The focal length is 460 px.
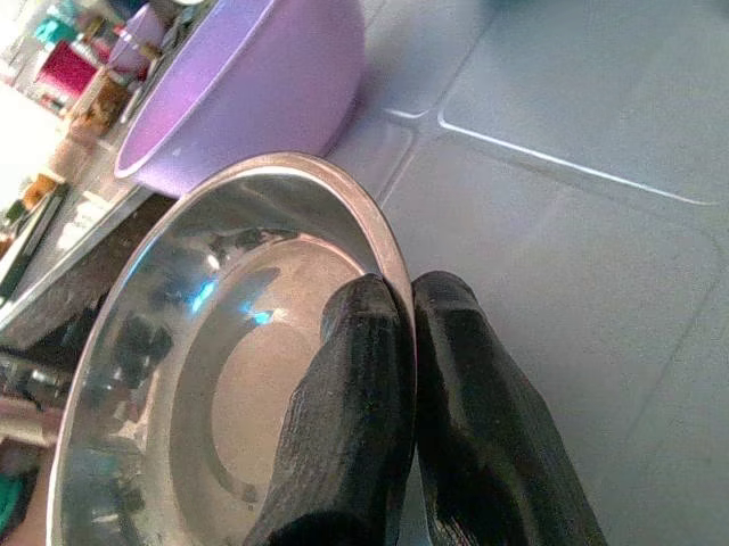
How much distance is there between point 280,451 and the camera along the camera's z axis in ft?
0.204

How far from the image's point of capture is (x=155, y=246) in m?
0.170

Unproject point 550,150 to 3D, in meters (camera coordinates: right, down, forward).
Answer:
(0.055, -0.035, 0.135)

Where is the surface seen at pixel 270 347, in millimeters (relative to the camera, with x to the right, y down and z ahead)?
(-32, 27, 157)

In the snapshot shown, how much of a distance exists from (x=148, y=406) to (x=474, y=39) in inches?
7.46

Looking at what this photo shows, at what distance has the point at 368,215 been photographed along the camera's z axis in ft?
0.334

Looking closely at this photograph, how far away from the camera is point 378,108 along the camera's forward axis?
20.2 centimetres

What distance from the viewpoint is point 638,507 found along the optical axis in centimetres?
8.6

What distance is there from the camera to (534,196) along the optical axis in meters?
0.132

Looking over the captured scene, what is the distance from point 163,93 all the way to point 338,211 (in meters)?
0.205

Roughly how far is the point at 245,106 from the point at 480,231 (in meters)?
0.094

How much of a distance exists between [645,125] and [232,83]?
0.127 m

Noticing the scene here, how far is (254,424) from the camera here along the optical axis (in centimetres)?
15.1

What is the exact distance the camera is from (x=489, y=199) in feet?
0.462

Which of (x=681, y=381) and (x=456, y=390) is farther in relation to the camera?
(x=681, y=381)

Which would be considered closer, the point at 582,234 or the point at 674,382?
the point at 674,382

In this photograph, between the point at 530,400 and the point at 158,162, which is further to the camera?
the point at 158,162

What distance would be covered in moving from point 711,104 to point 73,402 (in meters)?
0.214

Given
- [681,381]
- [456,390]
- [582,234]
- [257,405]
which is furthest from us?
[257,405]

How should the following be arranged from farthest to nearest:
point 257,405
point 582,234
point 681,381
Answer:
point 257,405 → point 582,234 → point 681,381

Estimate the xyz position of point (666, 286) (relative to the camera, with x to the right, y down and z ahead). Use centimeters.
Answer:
(6.7, 0.4, 10.1)

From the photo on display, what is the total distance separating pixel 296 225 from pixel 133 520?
11.2 cm

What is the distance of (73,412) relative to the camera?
0.163m
